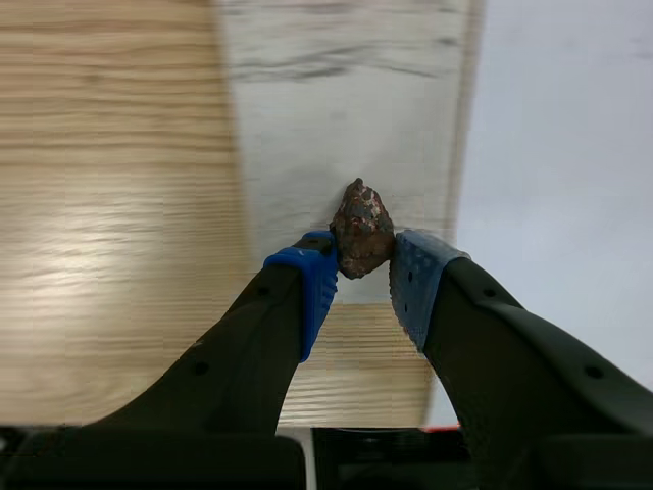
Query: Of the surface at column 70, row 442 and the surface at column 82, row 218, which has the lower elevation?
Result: The surface at column 82, row 218
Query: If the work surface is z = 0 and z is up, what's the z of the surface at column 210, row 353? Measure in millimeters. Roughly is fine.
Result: Roughly 61 mm
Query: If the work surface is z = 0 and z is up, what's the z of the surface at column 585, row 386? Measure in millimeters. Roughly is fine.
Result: Roughly 73 mm
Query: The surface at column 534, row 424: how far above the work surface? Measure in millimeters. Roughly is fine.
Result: Roughly 69 mm
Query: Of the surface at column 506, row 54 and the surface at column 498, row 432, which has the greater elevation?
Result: The surface at column 498, row 432
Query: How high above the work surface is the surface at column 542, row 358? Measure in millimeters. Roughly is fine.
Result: Roughly 65 mm
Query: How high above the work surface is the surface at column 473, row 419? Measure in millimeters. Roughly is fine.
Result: Roughly 53 mm
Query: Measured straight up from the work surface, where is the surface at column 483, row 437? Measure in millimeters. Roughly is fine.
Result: Roughly 58 mm
